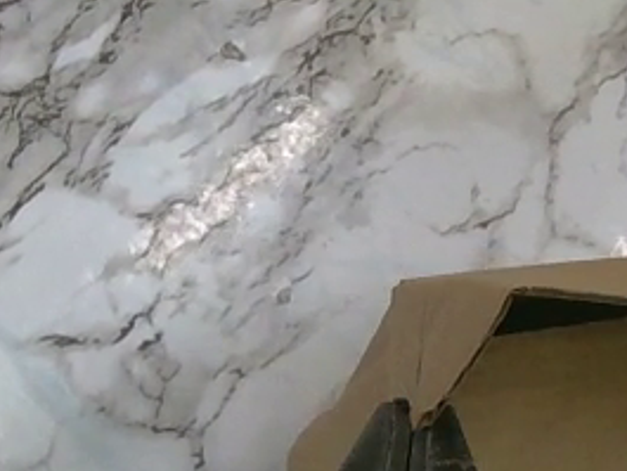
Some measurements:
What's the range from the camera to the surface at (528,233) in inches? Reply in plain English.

That's 11.0 inches.

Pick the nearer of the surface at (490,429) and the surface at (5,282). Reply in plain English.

The surface at (490,429) is the nearer one.

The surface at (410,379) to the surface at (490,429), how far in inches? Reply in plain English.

It comes to 1.0 inches.

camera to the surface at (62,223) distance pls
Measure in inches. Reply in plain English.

Looks like 9.9 inches.

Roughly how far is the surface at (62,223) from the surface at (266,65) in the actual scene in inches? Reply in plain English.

About 2.8 inches.

